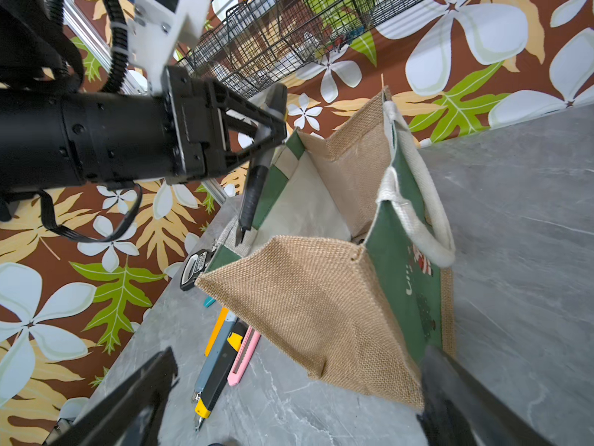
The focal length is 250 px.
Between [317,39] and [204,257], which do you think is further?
[204,257]

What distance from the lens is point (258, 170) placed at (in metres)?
0.249

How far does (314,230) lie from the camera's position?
37.0 centimetres

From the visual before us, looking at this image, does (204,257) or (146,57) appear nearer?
(146,57)

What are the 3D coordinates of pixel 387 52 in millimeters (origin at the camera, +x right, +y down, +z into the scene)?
(182, -320, 506)

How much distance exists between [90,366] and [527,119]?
1135 mm

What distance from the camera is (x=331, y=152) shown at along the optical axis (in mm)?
349

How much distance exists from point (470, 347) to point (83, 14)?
1.091 metres

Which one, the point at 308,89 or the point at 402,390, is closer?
the point at 402,390

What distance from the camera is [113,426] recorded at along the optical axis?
67 millimetres

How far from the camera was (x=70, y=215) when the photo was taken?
62.8cm

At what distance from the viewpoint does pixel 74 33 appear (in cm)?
66.7

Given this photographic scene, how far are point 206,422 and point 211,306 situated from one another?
8.81 inches

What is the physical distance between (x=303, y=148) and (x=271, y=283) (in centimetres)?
21.1

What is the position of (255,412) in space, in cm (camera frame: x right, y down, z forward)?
(-6.1, 26.0, 36.7)

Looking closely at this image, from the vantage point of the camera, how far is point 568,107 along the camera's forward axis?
471mm

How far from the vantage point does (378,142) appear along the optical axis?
33.1cm

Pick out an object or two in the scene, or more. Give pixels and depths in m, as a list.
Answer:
- pouch [322, 301]: 0.236 m
